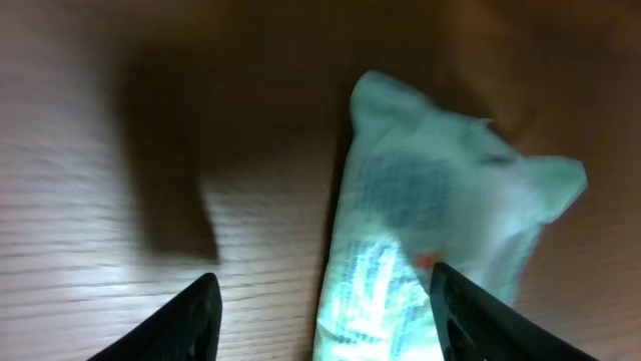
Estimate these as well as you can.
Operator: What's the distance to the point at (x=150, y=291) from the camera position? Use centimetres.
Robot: 10.3
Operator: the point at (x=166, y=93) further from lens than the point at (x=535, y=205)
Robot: no
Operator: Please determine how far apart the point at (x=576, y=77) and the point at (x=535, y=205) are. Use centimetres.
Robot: 5.5
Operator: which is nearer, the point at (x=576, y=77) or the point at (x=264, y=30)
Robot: point at (x=264, y=30)
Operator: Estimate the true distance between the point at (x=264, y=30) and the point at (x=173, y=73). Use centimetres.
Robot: 2.7
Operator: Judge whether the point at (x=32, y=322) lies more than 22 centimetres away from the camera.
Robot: no
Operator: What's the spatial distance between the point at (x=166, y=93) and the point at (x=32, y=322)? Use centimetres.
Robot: 7.8
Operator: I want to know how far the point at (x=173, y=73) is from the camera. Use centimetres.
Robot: 8.5
